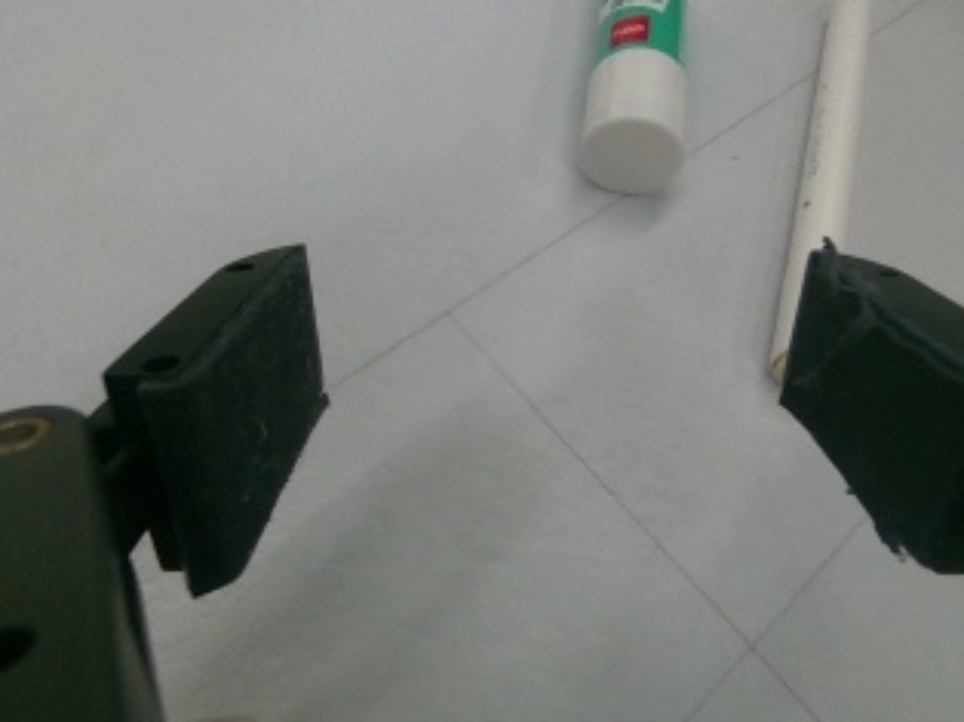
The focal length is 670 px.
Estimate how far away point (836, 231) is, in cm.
16.4
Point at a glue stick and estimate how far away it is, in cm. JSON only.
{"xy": [633, 127], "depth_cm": 15.7}
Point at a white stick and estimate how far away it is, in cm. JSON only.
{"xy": [836, 99], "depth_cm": 18.6}
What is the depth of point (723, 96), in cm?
19.6
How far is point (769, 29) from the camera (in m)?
0.213
